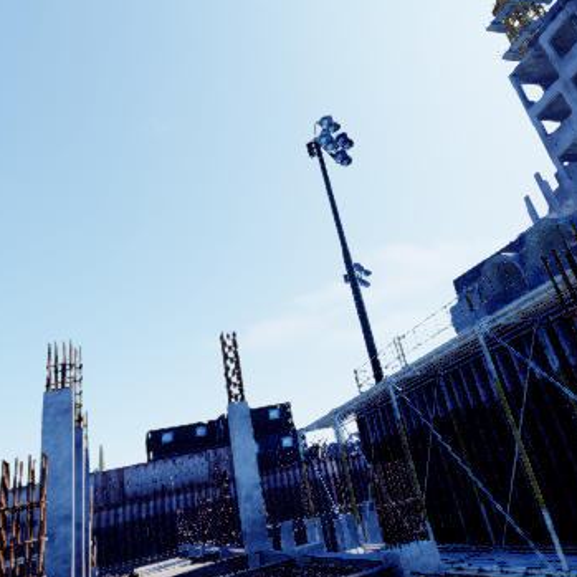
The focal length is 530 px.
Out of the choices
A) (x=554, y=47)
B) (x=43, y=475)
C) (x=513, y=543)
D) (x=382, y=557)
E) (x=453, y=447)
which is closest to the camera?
(x=43, y=475)

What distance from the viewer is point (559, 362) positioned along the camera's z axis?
1029 centimetres

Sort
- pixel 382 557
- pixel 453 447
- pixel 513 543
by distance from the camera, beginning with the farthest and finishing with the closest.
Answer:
pixel 453 447 → pixel 513 543 → pixel 382 557

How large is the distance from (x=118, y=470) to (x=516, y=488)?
3535 centimetres

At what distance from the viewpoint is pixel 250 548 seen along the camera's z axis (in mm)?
16936

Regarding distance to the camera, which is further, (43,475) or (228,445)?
(228,445)

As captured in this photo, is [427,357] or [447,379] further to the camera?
[447,379]

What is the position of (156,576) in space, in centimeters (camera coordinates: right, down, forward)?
(-366, 782, 1675)

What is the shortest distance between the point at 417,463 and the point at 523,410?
523 cm

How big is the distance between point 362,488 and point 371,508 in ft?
50.2

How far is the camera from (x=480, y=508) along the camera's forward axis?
13.4 meters

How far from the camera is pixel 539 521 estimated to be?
1179 cm

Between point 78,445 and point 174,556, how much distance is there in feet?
53.1

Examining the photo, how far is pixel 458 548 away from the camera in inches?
571

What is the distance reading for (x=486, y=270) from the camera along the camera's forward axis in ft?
42.2

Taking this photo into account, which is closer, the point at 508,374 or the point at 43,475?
the point at 43,475

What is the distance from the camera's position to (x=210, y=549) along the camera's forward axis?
24.6 m

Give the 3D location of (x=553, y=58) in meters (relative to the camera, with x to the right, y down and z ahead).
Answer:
(20.08, -17.45, 36.82)

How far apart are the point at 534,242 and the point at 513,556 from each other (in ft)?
20.6

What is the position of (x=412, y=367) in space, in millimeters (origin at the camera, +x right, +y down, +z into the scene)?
(3013, 1762, 13122)

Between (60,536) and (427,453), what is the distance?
9.24 metres

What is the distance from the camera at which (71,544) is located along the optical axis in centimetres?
1144

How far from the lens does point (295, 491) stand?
138 ft
